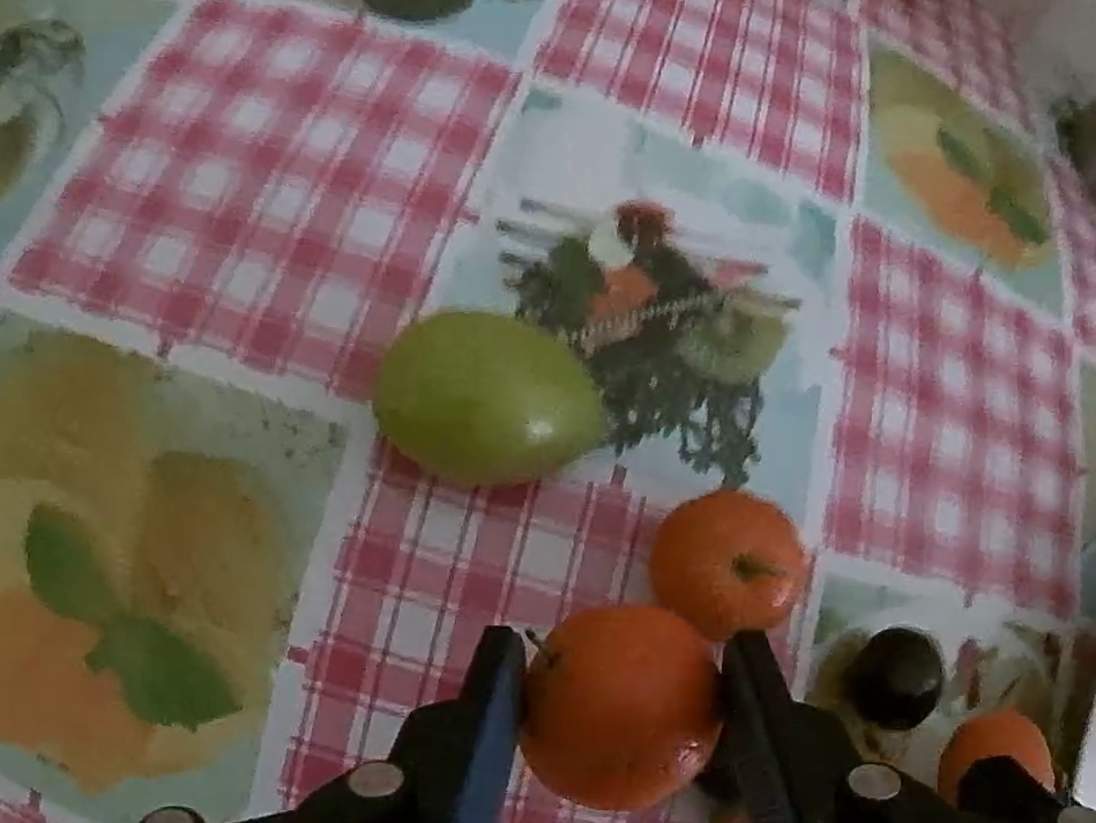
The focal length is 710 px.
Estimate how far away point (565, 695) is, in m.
0.12
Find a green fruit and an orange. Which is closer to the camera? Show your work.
Green fruit: pixel (477, 399), depth: about 14.6 cm
Orange: pixel (625, 712), depth: about 11.4 cm
Comparison: 11.4 < 14.6
Answer: orange
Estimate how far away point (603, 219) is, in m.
0.21
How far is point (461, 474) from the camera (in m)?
0.15
